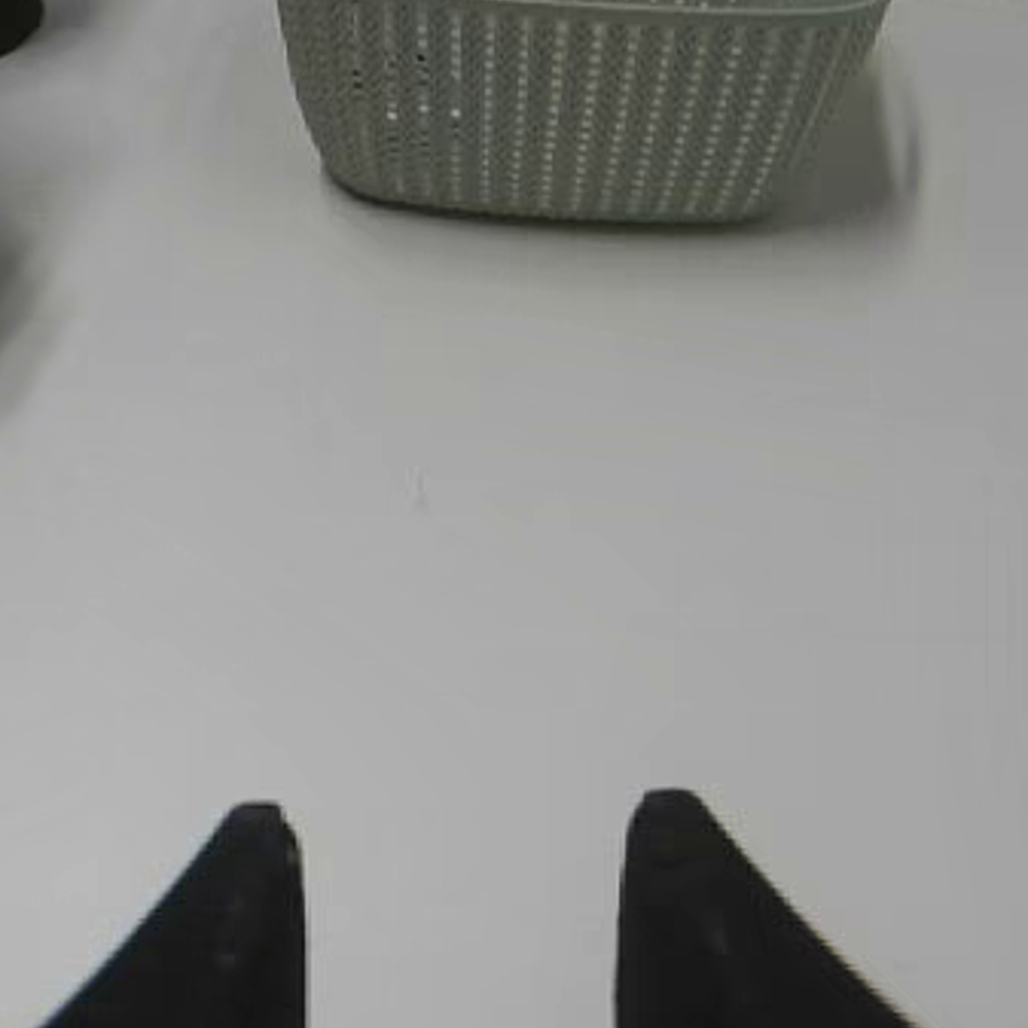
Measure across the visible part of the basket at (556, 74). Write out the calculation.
Physical size ≈ 18.3 cm
Opposite edges: (294, 76), (849, 76)
Apparent size = 849 - 294 = 555 px
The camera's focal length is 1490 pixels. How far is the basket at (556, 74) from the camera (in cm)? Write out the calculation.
Depth = focal length * physical size / apparent size = 1490 * 18.3 / 555 = 49.1 cm
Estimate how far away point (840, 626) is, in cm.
43.3
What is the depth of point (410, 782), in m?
0.39
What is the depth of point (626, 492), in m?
0.46
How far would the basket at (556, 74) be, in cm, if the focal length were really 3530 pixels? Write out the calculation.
Depth = focal length * physical size / apparent size = 3530 * 18.3 / 555 = 116.4 cm
